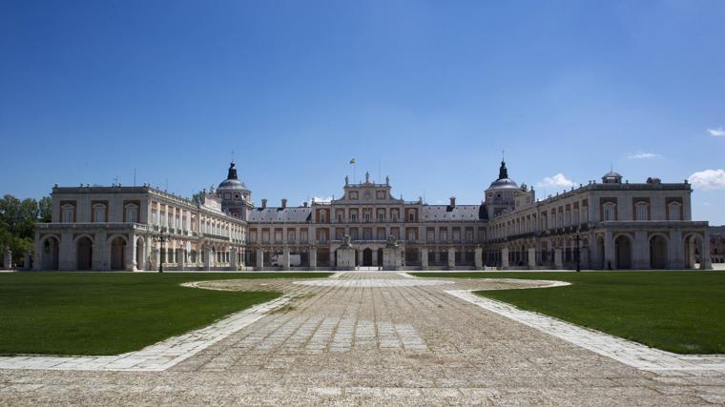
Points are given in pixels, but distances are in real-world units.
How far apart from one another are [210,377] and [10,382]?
7.90 ft

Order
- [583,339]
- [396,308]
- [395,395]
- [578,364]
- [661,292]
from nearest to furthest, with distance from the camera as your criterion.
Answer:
1. [395,395]
2. [578,364]
3. [583,339]
4. [396,308]
5. [661,292]

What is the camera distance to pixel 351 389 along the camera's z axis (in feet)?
23.3

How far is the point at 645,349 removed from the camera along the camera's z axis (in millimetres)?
9617

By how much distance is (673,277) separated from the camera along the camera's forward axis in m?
34.6

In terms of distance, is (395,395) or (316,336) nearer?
(395,395)

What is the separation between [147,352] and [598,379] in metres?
6.60

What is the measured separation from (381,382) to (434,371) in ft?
3.24

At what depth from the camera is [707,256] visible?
57.2 m

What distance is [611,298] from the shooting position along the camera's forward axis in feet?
61.2

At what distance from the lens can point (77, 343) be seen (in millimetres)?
9930

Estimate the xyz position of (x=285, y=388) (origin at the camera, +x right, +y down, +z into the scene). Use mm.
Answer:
(-910, 2192, 7152)

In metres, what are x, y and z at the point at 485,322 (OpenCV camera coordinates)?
(2.69, 2.62, 13.27)

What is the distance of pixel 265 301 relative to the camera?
61.2 feet

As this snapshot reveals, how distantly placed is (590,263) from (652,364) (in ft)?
179

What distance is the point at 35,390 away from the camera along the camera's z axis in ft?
23.3

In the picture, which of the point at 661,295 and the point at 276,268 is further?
the point at 276,268

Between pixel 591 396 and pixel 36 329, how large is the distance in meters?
9.96

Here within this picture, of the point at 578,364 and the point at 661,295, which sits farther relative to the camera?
the point at 661,295

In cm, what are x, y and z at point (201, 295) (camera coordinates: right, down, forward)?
(-553, 318, 2077)

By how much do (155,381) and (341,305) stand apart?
10.2 m

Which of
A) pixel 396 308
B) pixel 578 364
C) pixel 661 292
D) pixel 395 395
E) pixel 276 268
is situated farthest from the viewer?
pixel 276 268

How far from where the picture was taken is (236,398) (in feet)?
21.9
